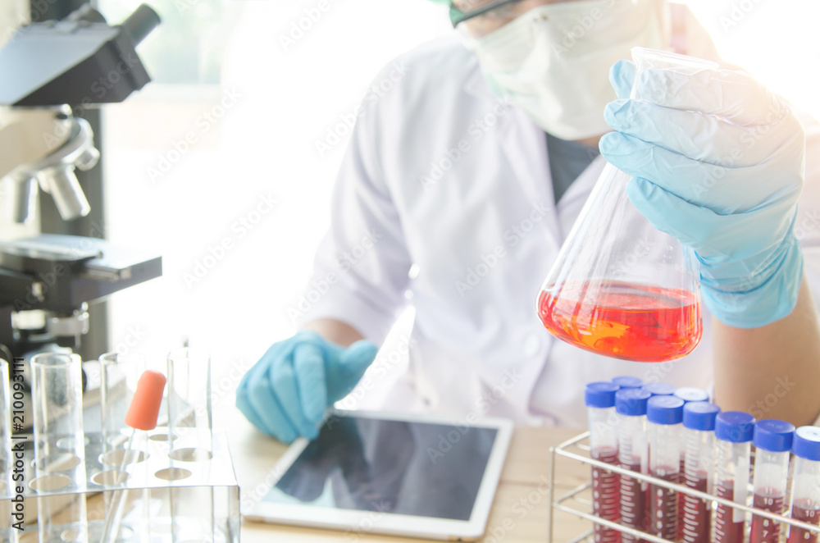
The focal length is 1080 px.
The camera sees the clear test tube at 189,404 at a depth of 651 mm.
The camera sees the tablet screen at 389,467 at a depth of 780 mm.
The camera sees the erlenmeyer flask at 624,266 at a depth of 602 mm.
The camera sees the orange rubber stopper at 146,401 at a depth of 572 mm.
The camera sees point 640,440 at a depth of 628 mm.
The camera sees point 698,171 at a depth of 611 mm.
